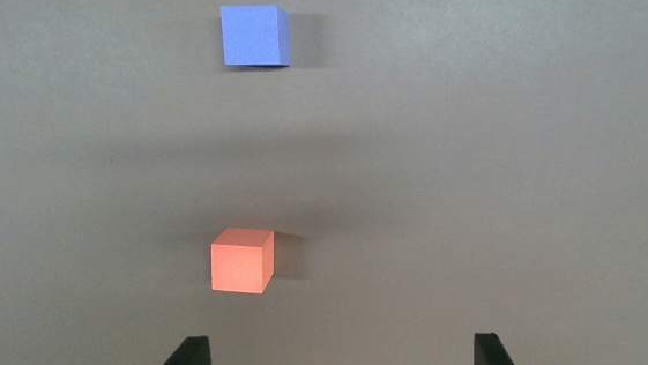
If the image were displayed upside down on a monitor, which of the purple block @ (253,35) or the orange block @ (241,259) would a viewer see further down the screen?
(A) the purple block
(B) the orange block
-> (A) the purple block
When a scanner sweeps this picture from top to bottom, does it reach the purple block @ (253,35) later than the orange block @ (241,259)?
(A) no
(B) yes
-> (A) no
